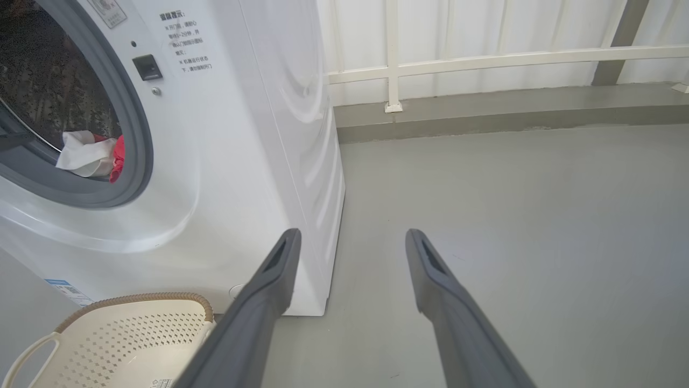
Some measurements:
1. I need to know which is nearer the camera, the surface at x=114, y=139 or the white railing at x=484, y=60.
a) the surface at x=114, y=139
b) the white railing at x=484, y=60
a)
